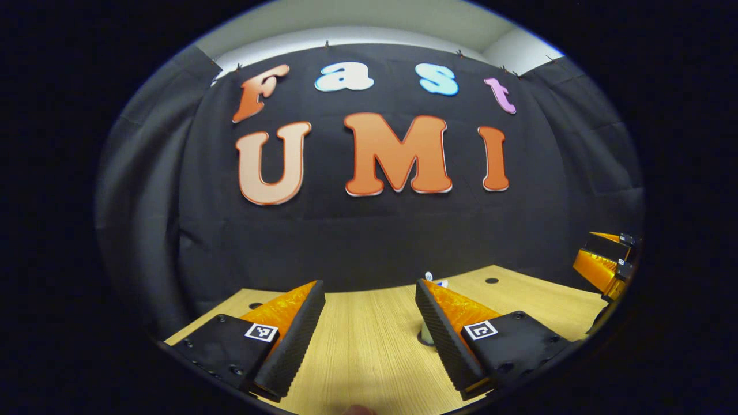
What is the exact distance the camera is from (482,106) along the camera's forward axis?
2.268 feet

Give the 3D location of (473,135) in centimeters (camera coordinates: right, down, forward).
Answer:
(48.8, -40.7, 69.2)

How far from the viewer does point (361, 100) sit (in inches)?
24.65

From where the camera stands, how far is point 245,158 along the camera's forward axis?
59.7cm

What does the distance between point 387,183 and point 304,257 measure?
440 millimetres

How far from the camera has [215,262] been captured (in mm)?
592

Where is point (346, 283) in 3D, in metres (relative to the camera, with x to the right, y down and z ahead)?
(-0.087, 0.318, 0.663)

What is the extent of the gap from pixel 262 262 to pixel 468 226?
34.26 inches

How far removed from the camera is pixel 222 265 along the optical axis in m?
0.600

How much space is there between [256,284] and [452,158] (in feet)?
3.358

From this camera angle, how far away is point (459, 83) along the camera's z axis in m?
0.683

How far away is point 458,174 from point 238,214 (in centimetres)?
91.9

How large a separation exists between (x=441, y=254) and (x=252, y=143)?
3.078 feet

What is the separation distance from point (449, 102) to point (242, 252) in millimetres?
1197

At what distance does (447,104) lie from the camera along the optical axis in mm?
674

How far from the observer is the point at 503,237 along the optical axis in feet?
2.392

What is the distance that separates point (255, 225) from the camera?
0.617 meters

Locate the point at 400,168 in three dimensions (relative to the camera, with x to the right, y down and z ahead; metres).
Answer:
(0.116, -0.181, 0.647)
